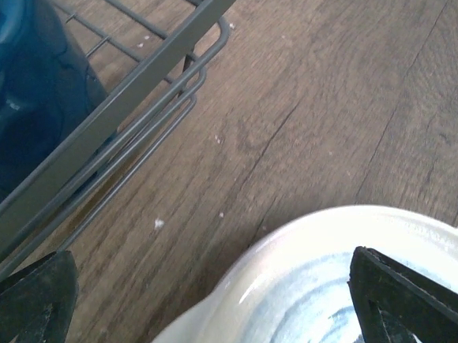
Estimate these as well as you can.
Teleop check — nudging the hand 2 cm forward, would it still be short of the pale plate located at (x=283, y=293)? yes
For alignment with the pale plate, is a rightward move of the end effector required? yes
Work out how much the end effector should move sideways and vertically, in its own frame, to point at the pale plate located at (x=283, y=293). 3.5 cm to the right, 5.2 cm down
